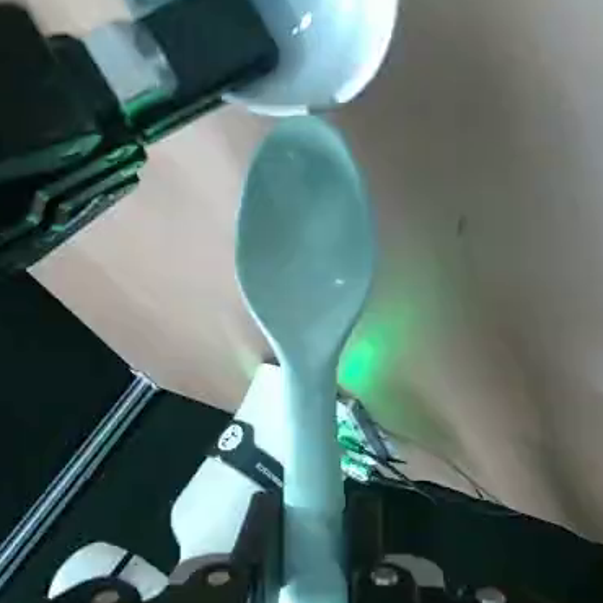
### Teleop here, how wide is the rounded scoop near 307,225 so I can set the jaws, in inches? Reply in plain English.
The rounded scoop near 307,225 has a width of 1.3 inches.

